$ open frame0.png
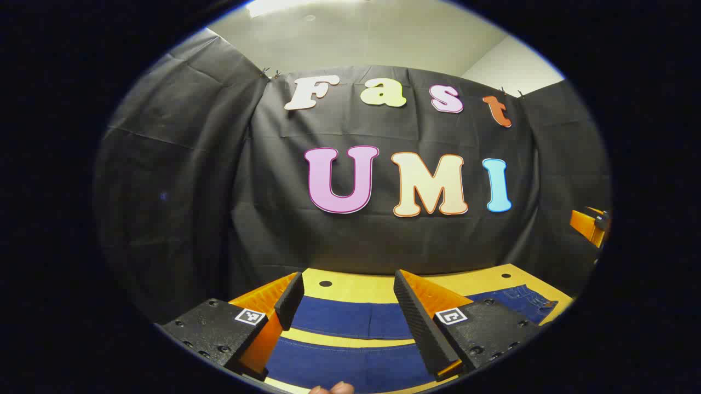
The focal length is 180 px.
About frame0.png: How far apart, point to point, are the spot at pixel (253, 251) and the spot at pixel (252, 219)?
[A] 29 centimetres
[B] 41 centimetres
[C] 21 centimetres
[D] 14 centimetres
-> D
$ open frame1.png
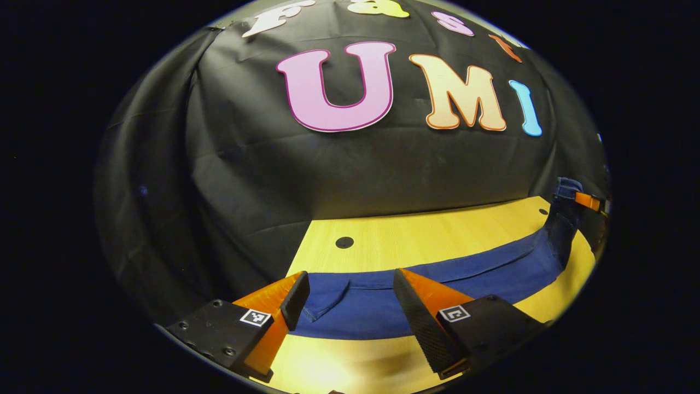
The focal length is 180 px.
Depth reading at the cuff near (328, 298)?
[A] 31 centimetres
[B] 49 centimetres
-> A
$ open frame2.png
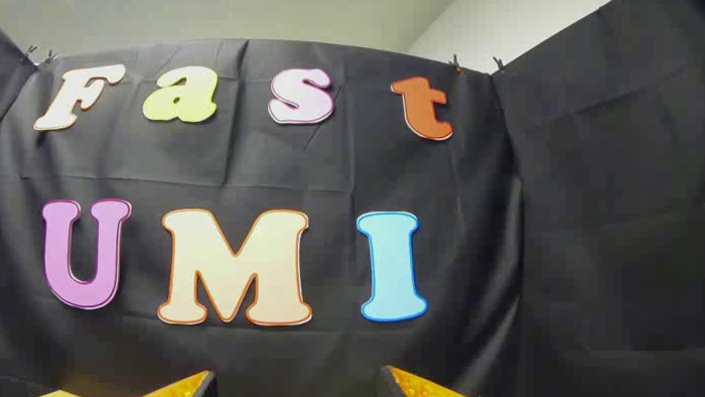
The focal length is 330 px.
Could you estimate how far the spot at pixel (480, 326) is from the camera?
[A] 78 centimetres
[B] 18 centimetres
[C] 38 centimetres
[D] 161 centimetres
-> A
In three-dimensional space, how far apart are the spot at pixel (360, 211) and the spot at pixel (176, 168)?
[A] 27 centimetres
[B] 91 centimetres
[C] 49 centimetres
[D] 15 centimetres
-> C
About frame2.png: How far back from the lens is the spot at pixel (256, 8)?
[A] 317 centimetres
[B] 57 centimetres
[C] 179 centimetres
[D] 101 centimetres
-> C
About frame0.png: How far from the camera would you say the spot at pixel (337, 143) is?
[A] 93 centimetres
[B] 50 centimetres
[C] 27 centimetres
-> B
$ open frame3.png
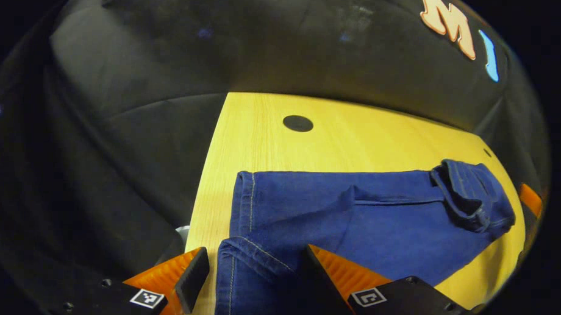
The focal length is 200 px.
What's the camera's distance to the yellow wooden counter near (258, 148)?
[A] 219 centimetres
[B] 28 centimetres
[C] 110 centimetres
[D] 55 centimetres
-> B
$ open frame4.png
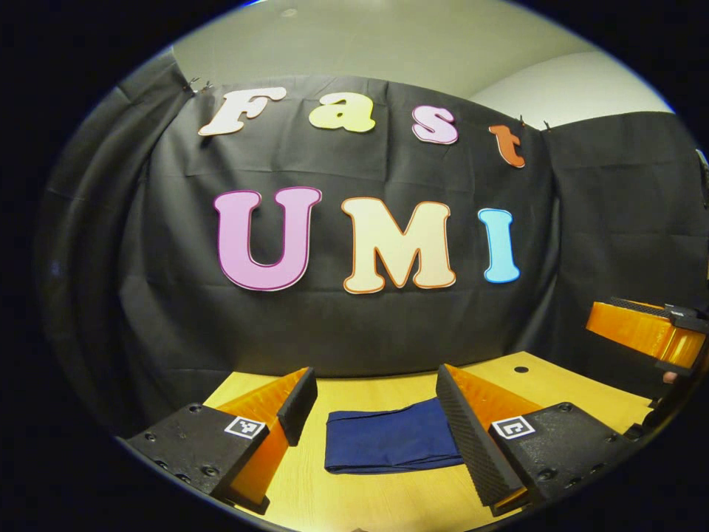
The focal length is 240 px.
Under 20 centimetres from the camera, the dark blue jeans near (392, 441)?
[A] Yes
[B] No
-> B
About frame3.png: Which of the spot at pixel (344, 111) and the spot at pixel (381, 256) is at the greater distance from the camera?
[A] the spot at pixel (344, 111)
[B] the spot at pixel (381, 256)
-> A
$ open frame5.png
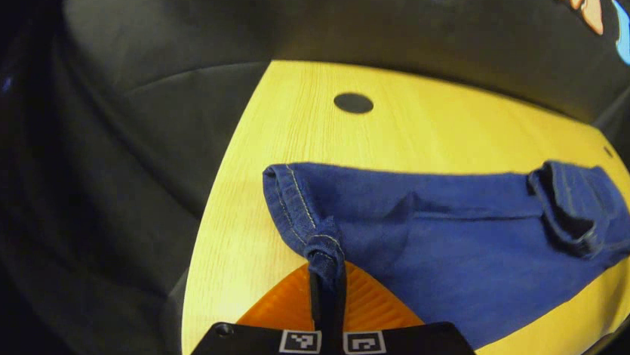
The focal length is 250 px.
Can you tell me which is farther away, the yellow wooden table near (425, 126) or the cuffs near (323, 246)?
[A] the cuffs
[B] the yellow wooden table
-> B
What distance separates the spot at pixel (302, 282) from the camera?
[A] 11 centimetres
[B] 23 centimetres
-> A
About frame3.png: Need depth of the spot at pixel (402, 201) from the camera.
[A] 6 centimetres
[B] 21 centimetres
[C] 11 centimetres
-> B
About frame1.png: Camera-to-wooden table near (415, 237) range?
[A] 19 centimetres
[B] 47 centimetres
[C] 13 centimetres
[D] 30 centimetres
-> B
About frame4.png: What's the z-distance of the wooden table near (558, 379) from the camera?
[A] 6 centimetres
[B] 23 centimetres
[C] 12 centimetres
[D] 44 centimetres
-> D
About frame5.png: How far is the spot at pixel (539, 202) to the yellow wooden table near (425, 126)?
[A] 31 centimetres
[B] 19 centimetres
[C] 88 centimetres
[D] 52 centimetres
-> B
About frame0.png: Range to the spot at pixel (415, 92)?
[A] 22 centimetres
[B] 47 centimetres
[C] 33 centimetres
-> B
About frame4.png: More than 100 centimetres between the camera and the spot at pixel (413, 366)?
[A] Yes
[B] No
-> B
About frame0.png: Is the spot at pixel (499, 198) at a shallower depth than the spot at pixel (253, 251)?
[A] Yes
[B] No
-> A
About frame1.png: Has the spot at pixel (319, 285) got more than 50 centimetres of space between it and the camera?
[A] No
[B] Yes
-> A
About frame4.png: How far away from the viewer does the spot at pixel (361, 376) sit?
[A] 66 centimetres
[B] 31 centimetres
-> A
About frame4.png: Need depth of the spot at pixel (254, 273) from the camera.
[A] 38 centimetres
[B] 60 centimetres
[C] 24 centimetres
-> B
